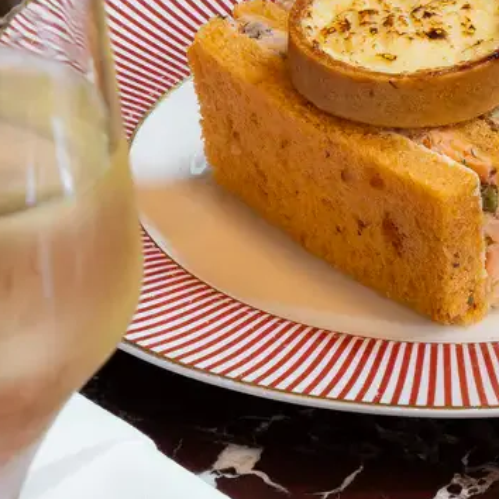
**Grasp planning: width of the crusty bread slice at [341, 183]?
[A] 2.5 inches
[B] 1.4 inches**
B

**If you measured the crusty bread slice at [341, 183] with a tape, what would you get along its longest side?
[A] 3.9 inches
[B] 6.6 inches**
A

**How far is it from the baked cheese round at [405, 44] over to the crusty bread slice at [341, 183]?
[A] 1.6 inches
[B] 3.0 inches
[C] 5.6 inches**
A

